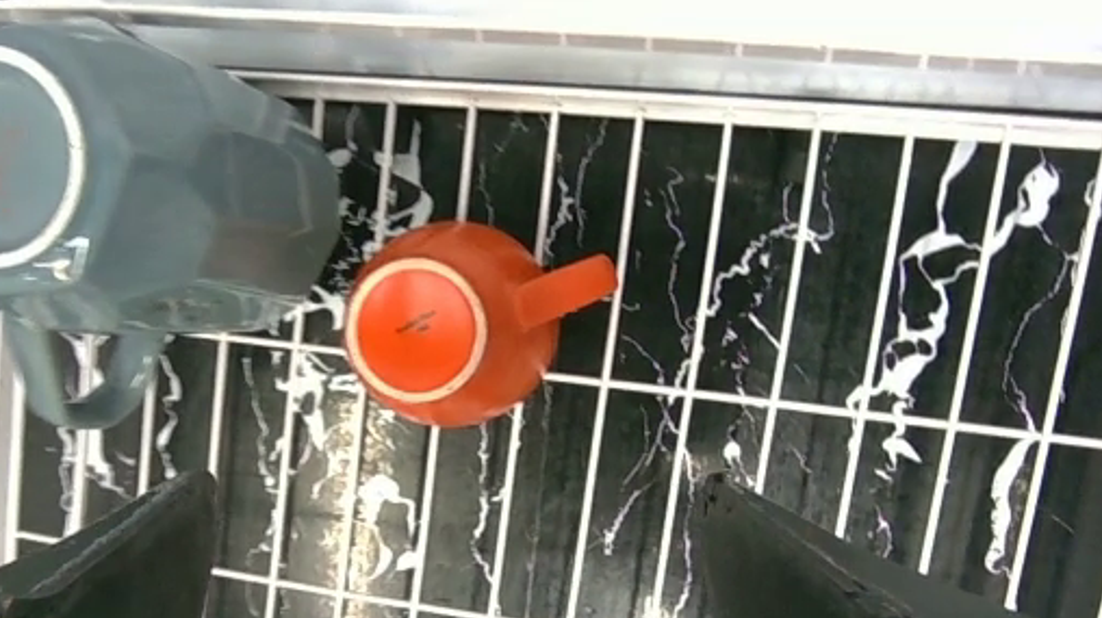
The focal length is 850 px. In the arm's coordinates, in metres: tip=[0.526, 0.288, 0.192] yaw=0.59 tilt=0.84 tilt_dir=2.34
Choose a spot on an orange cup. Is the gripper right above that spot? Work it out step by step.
Orange cup: at (450, 337)
Spot straight below the gripper: (553, 419)
Offset right in the picture ≈ -0.016 m
Offset up in the picture ≈ 0.030 m
Picture right, in the arm's axes = (cos(yaw), sin(yaw)) = (cos(0.59), sin(0.59)) = (0.831, 0.556)
Picture up, in the arm's axes = (-sin(yaw), cos(yaw)) = (-0.556, 0.831)
Move = offset right * picture right + offset up * picture up = -0.016 * (0.831, 0.556) + 0.030 * (-0.556, 0.831) = (-0.030, 0.016) m
Target = tip + move = (0.526, 0.288) + (-0.030, 0.016) = (0.496, 0.304) m
Length of the move = sqrt((-0.030)^2 + 0.016^2) = 0.034 m
Lined up (within 0.02 m)? 0.034 >= 0.02, so no
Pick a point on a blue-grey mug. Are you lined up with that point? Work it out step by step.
Blue-grey mug: at (94, 185)
Spot straight below the gripper: (553, 419)
Offset right in the picture ≈ -0.079 m
Offset up in the picture ≈ 0.061 m
Picture right, in the arm's axes = (cos(yaw), sin(yaw)) = (cos(0.59), sin(0.59)) = (0.831, 0.556)
Picture up, in the arm's axes = (-sin(yaw), cos(yaw)) = (-0.556, 0.831)
Move = offset right * picture right + offset up * picture up = -0.079 * (0.831, 0.556) + 0.061 * (-0.556, 0.831) = (-0.100, 0.007) m
Target = tip + move = (0.526, 0.288) + (-0.100, 0.007) = (0.426, 0.295) m
Length of the move = sqrt((-0.100)^2 + 0.007^2) = 0.100 m
Lined up (within 0.02 m)? 0.100 >= 0.02, so no
